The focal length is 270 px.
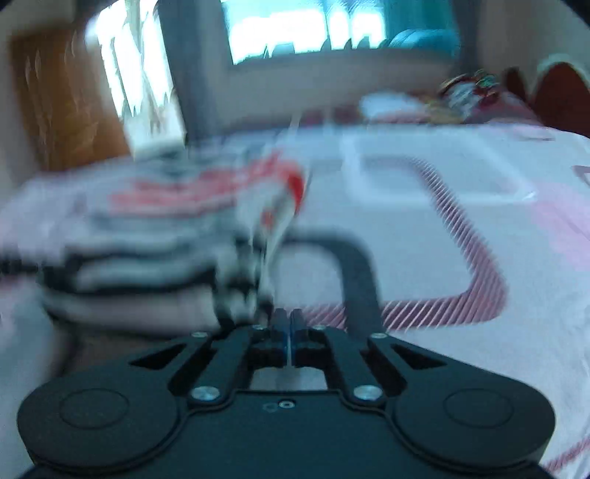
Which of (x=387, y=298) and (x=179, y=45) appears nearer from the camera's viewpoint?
(x=387, y=298)

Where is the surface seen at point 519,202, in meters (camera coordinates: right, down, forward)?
(0.254, -0.056, 0.223)

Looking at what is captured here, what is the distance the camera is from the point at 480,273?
0.565 ft

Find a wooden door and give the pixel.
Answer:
(62, 99)

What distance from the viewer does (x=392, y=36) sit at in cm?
153.3

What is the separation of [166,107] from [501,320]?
392.2 centimetres

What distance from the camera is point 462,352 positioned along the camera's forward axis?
134mm

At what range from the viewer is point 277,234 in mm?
227

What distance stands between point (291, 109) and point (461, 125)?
111.4 centimetres

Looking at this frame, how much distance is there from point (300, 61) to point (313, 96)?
26.5 cm

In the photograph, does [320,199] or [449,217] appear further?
[320,199]

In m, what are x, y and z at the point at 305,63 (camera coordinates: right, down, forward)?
(0.102, -1.243, 1.497)

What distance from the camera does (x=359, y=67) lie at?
57.78 inches

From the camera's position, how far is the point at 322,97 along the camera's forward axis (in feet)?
5.319

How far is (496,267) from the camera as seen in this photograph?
173 mm

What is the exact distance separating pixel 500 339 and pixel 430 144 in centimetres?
32.1

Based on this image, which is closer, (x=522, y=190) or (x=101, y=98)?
(x=522, y=190)

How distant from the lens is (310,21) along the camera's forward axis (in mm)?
1375
